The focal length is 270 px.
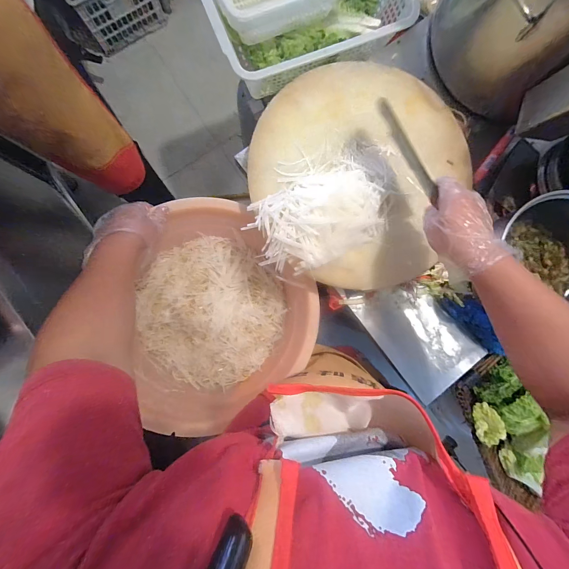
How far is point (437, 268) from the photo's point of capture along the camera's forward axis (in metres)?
0.514

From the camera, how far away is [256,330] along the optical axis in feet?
2.018

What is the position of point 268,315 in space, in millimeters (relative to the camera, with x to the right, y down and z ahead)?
(-36, 71, 626)

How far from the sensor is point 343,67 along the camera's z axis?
0.485 metres

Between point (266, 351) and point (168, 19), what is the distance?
1.523 meters

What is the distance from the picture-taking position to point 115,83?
125.7cm

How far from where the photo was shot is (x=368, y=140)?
48.9 cm

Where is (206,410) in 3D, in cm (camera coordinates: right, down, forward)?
(-14.5, 23.4, 50.8)

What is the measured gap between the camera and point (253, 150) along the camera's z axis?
1.529 ft

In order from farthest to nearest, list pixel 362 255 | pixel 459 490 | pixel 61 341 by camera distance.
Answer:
pixel 362 255
pixel 61 341
pixel 459 490

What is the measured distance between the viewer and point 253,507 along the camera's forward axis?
179mm

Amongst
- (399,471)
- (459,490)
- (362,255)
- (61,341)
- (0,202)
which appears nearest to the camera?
(459,490)

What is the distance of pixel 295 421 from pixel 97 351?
0.223 metres

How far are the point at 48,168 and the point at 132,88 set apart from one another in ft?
2.034

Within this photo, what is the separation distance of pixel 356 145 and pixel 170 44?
4.408ft

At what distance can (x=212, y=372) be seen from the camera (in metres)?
0.594

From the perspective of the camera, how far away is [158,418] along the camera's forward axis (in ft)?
1.469

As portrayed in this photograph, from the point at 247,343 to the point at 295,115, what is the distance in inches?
17.84

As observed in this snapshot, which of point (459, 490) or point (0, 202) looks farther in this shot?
point (0, 202)

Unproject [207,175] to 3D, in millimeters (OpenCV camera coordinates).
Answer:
(-370, -519, 1307)

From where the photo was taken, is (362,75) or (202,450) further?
(362,75)

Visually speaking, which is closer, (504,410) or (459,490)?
(459,490)

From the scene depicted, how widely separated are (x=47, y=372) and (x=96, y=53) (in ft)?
4.950
